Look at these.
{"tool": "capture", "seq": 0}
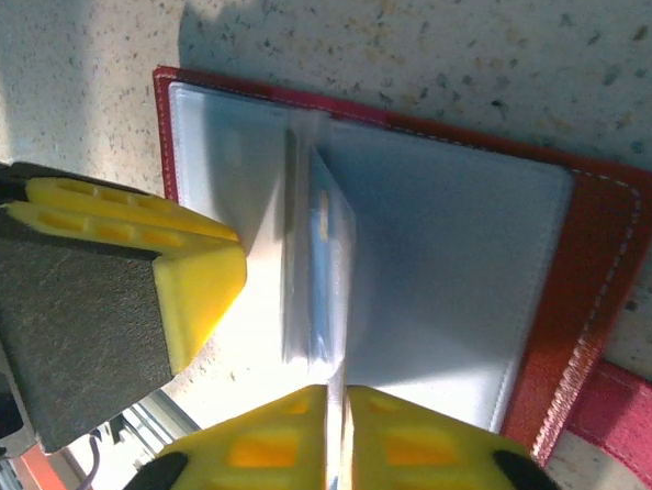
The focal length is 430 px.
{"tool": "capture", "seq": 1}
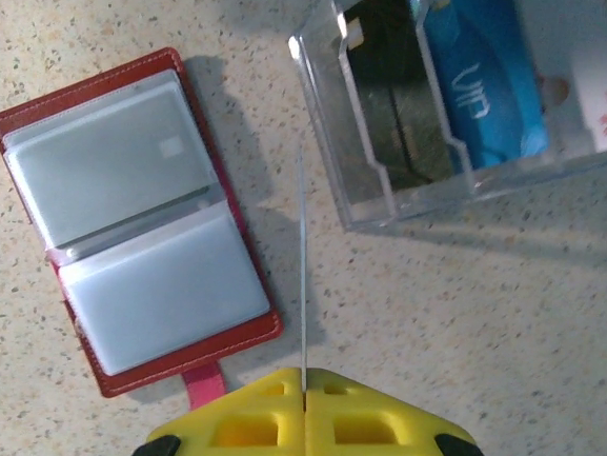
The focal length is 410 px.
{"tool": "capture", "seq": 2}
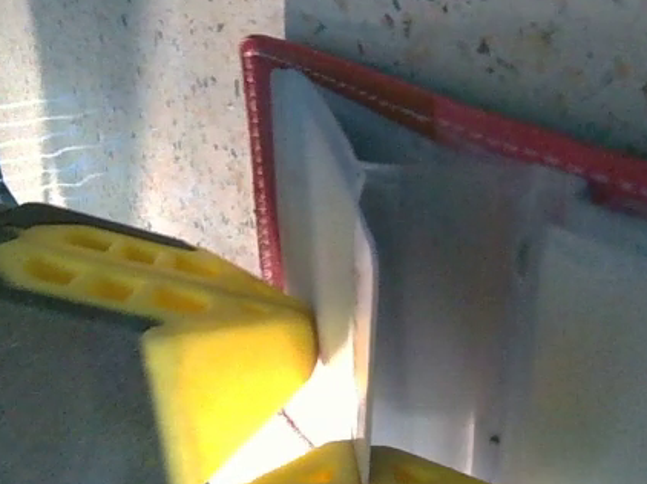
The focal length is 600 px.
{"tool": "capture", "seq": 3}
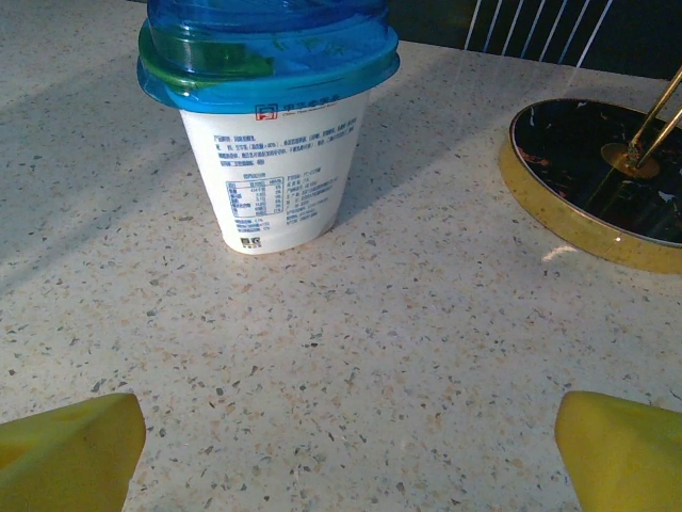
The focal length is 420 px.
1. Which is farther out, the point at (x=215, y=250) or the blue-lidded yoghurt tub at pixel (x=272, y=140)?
the point at (x=215, y=250)
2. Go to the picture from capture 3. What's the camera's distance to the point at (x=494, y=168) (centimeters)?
28.3 cm
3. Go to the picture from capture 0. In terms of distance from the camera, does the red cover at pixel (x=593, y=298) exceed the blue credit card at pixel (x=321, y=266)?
no
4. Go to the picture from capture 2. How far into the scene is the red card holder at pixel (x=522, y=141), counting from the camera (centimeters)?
7.7 cm
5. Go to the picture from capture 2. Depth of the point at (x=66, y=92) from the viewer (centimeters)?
28.1 cm
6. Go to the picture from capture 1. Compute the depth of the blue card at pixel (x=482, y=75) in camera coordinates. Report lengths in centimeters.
17.0 cm
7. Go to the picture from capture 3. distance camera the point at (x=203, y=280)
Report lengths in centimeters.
20.1 cm
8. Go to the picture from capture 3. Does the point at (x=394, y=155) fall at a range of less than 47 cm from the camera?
yes
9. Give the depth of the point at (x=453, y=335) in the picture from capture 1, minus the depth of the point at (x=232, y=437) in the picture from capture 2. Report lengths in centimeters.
10.8 cm
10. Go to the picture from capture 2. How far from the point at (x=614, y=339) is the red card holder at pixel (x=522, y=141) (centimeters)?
2.8 cm
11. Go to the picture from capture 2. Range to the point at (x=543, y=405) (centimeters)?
8.7 cm
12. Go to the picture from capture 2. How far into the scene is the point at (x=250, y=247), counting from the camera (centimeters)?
16.4 cm
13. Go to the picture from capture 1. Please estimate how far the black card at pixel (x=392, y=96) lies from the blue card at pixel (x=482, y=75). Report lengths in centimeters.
3.6 cm
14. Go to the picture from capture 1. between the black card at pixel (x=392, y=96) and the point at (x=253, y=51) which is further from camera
the point at (x=253, y=51)
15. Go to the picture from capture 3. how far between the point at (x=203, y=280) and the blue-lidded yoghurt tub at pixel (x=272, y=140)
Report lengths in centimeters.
8.3 cm
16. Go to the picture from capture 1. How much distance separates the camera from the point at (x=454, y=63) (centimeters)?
17.5 cm
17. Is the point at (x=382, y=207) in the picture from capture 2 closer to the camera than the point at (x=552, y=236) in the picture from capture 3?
yes
